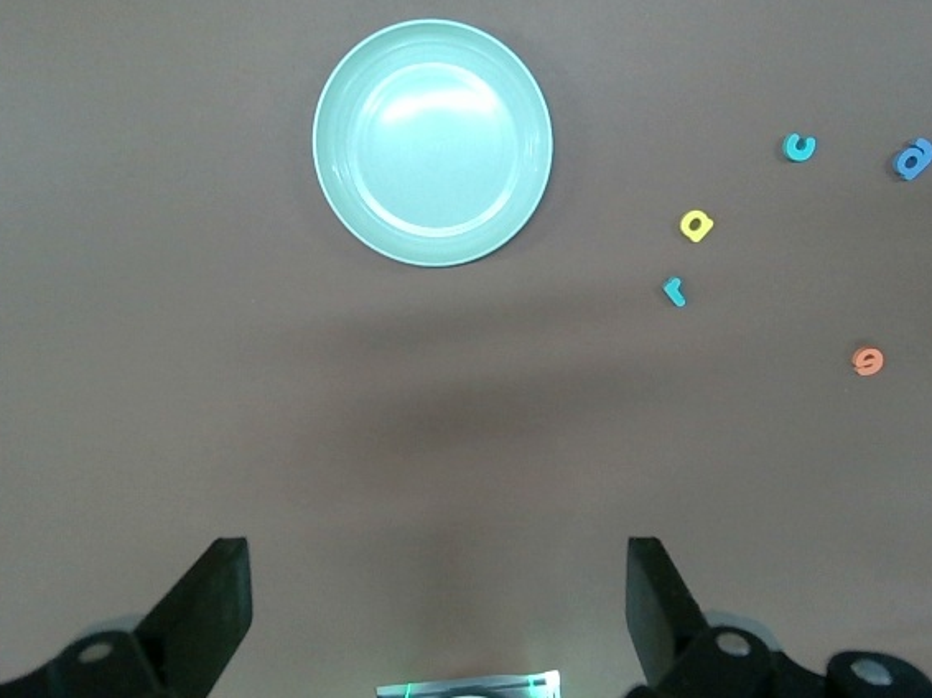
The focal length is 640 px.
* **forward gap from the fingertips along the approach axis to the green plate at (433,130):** 390 mm
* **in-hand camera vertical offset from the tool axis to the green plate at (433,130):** 180 mm up
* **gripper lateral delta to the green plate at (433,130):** 30 mm left
